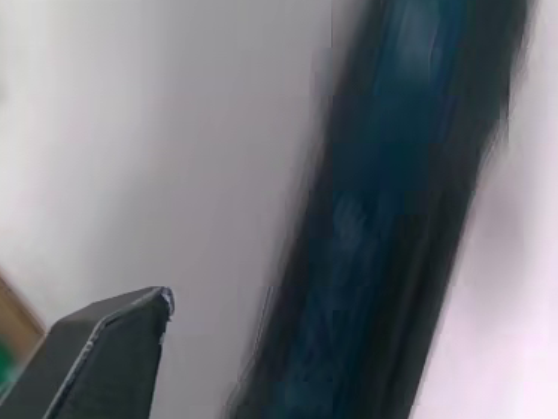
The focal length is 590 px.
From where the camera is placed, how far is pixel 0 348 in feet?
0.442

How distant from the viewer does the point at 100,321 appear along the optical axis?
8.0 cm

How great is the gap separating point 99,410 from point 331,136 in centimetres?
5.8

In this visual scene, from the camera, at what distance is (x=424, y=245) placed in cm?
9.5

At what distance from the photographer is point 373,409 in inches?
3.72

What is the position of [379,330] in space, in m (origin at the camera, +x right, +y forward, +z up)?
(0.017, 0.094, -0.020)

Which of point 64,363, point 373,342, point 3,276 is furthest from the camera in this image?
point 3,276

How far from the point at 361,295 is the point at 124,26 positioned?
84mm

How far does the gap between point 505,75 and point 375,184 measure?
0.031 metres

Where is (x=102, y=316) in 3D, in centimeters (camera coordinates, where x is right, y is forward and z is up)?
(-2.4, 8.2, -1.5)

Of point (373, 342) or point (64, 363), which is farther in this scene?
point (373, 342)

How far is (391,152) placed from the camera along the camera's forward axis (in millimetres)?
95

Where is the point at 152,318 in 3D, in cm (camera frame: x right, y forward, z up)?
(-2.1, 10.0, -1.8)

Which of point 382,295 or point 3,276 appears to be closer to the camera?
point 382,295

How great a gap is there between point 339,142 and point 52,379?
58 millimetres

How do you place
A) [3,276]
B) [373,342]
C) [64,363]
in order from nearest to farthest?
[64,363] < [373,342] < [3,276]

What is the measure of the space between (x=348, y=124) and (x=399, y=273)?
0.027 metres

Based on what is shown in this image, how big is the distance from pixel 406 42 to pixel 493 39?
15 mm

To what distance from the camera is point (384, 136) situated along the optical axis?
9.6 centimetres

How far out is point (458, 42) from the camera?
9.6 centimetres

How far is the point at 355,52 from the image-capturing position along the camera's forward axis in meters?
0.105

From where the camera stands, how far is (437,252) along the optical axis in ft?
0.314

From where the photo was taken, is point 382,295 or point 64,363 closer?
point 64,363
